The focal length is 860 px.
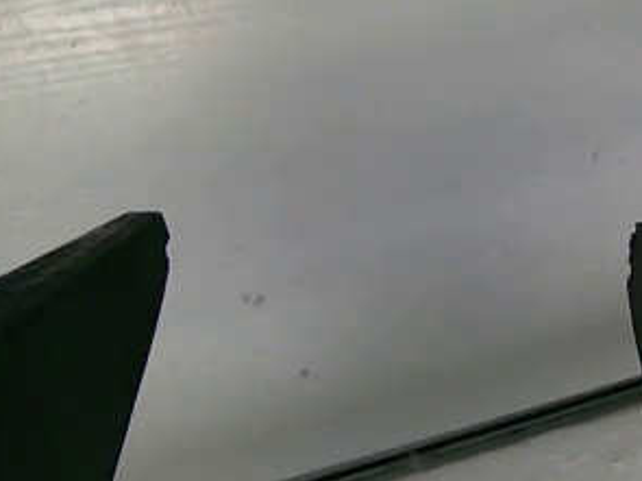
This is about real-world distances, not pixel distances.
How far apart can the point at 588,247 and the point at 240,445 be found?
7.02 inches

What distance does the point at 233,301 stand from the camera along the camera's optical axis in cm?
37.4

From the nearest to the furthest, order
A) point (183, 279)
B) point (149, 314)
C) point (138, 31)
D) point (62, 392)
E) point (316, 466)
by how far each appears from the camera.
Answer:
point (62, 392), point (149, 314), point (138, 31), point (183, 279), point (316, 466)

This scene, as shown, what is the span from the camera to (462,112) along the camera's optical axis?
36.7cm

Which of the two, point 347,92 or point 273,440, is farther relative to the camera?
point 273,440

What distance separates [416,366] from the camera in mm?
390

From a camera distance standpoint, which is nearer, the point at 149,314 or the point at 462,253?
the point at 149,314

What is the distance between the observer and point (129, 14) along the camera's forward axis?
13.54 inches

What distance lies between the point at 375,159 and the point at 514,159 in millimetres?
63

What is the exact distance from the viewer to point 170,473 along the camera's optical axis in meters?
0.387

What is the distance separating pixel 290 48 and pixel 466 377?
167 millimetres

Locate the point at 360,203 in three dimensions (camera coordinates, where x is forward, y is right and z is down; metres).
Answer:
(0.371, 0.017, -0.016)

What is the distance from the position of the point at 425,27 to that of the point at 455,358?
149 mm

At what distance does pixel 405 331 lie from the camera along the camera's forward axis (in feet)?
1.266

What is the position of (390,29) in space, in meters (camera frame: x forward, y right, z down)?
(0.356, 0.029, -0.090)

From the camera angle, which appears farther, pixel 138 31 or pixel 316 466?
pixel 316 466

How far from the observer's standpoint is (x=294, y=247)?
37.2 centimetres

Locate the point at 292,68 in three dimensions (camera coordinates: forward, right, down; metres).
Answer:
(0.355, -0.012, -0.072)

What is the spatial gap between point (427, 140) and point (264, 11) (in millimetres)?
88

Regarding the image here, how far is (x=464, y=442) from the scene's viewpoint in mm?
401

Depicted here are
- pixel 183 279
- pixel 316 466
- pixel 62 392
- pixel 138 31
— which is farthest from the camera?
pixel 316 466

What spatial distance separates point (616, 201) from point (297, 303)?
0.153 m

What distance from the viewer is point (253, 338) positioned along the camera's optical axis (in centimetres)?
37.8
